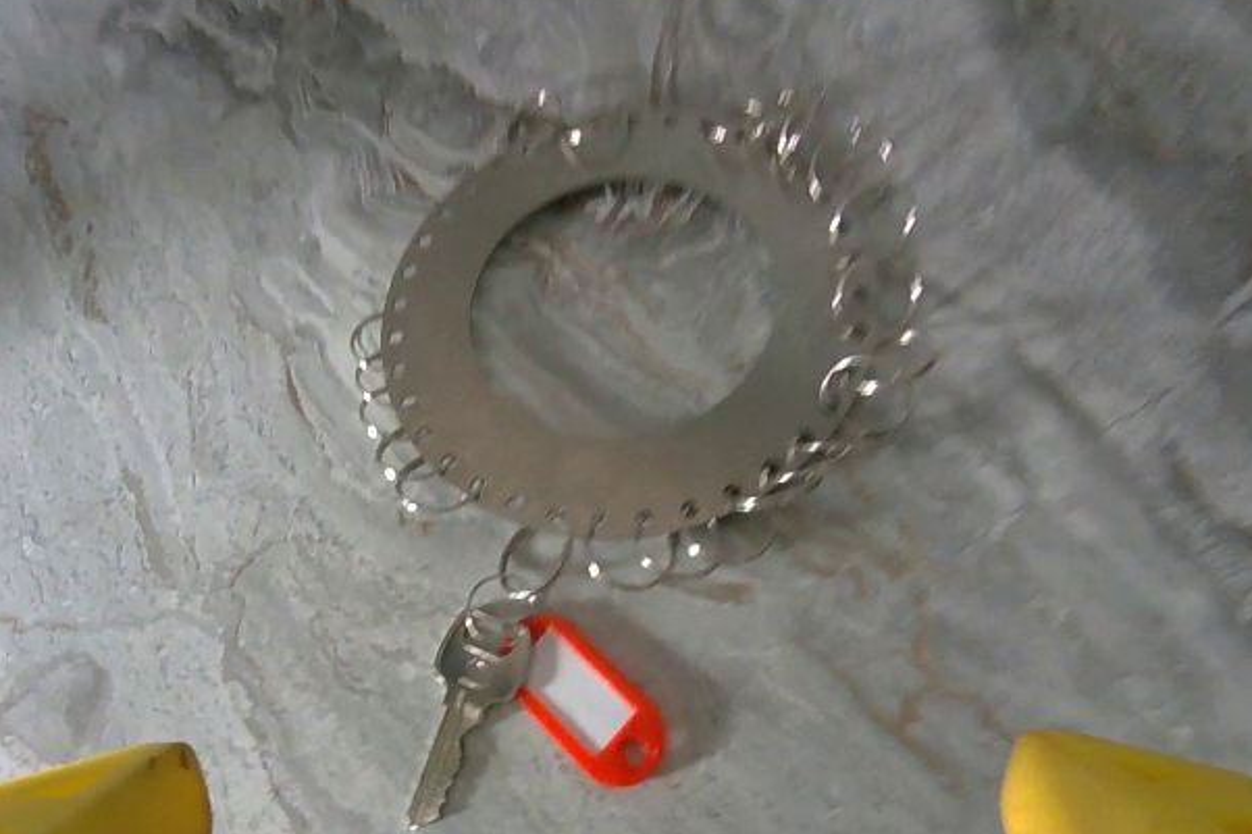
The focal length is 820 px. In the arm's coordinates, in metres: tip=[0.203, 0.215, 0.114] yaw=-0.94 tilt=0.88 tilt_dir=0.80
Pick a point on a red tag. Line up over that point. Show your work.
Red tag: pixel (591, 710)
Spot straight below the gripper: (696, 802)
Offset right in the image ~ -0.023 m
Offset up in the image ~ 0.021 m
Image right, in the arm's axes = (cos(yaw), sin(yaw)) = (cos(-0.94), sin(-0.94)) = (0.590, -0.808)
Image up, in the arm's axes = (-sin(yaw), cos(yaw)) = (0.808, 0.590)
Move = offset right * image right + offset up * image up = -0.023 * (0.590, -0.808) + 0.021 * (0.808, 0.590) = (0.003, 0.031) m
New position = tip + move = (0.203, 0.215) + (0.003, 0.031) = (0.206, 0.246) m
Length of the move = sqrt(0.003**2 + 0.031**2) = 0.031 m
Lined up before moving (within 0.02 m)? 0.031 >= 0.02, so no
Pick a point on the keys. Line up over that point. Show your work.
Keys: pixel (462, 704)
Spot straight below the gripper: (696, 802)
Offset right in the image ~ -0.055 m
Offset up in the image ~ 0.023 m
Image right, in the arm's axes = (cos(yaw), sin(yaw)) = (cos(-0.94), sin(-0.94)) = (0.590, -0.808)
Image up, in the arm's axes = (-sin(yaw), cos(yaw)) = (0.808, 0.590)
Move = offset right * image right + offset up * image up = -0.055 * (0.590, -0.808) + 0.023 * (0.808, 0.590) = (-0.014, 0.058) m
New position = tip + move = (0.203, 0.215) + (-0.014, 0.058) = (0.189, 0.273) m
Length of the move = sqrt((-0.014)**2 + 0.058**2) = 0.060 m
Lined up before moving (within 0.02 m)? 0.060 >= 0.02, so no
